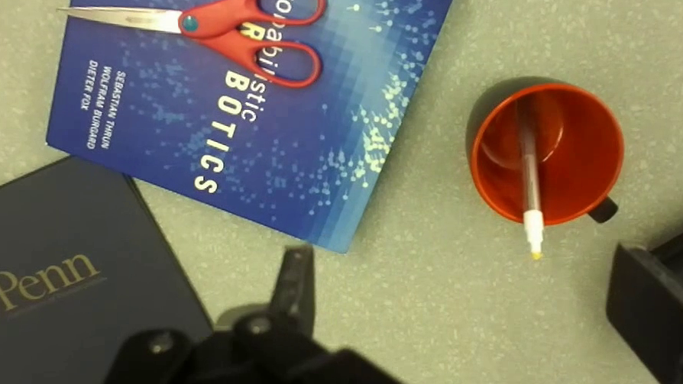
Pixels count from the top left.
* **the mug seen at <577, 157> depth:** 0.372 m
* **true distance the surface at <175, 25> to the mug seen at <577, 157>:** 0.281 m
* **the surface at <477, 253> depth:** 0.453 m
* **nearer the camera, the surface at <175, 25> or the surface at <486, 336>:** The surface at <175, 25>
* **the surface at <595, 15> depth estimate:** 0.377 m
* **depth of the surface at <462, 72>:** 0.406 m
